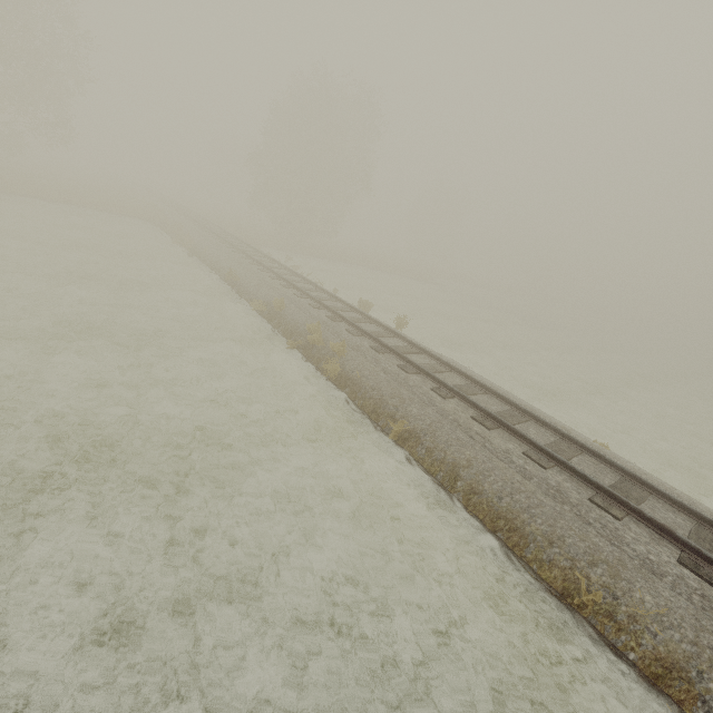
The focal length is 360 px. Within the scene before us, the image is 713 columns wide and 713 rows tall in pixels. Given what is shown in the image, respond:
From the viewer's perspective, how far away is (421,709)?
4.14 m

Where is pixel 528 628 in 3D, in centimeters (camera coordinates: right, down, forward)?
(263, 415, 544)

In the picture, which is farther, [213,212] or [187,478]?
[213,212]

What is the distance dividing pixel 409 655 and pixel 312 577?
5.27 feet

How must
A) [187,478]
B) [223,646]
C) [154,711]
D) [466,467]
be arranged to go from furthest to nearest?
[466,467] > [187,478] > [223,646] > [154,711]

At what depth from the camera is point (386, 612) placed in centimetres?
509

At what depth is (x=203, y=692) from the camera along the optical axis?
148 inches

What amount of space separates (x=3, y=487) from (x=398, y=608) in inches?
239

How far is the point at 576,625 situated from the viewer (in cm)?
522

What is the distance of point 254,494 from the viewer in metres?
6.43

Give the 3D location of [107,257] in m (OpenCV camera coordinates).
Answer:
(-12.21, -4.84, 17.48)

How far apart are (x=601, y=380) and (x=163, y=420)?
78.5ft

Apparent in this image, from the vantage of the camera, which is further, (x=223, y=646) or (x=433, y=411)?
(x=433, y=411)

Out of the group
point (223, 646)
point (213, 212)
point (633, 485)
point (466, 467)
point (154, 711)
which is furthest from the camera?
point (213, 212)

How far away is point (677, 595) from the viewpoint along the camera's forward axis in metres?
5.32

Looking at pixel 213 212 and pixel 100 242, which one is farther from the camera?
pixel 213 212

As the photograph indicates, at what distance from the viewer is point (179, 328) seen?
1227 centimetres

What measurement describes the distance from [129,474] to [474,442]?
677 cm

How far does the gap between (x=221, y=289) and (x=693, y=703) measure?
17960 mm

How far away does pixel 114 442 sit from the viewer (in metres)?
6.65

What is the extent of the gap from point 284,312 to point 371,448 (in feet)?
23.2
